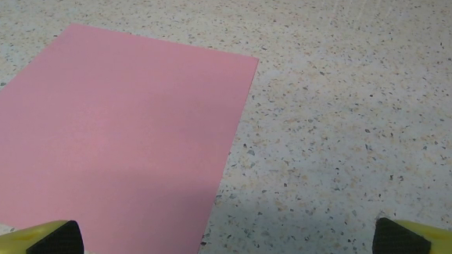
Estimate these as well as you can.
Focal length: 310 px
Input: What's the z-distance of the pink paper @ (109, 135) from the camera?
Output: 8.6 in.
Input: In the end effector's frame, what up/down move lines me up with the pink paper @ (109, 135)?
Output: 1.3 in down.
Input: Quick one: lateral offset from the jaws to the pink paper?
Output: 3.3 in to the left.
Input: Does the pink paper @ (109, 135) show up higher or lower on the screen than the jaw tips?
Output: Higher.
